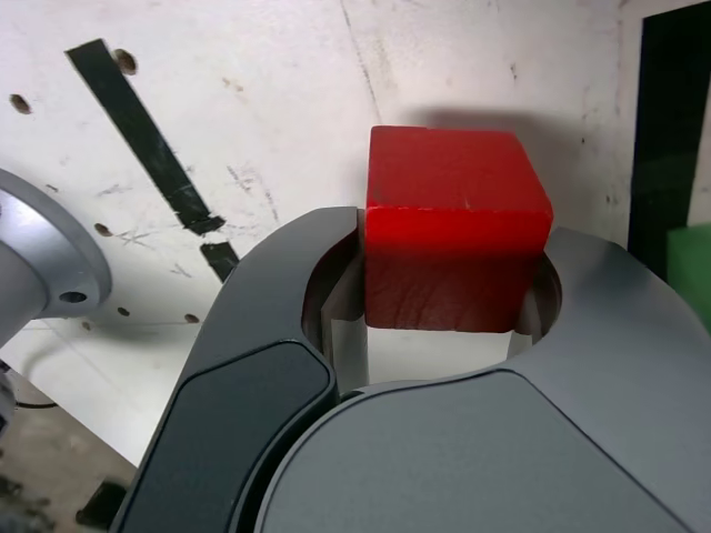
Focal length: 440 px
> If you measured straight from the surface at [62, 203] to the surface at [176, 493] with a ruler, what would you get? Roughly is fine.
222 mm
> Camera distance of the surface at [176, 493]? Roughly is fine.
56 mm
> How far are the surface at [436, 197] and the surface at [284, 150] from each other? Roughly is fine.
99 mm
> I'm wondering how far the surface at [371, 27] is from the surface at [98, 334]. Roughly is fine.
290 mm
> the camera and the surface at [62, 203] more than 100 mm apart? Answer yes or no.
yes
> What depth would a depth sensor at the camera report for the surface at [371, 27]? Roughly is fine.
135 mm
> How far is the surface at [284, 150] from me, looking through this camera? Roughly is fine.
173 mm
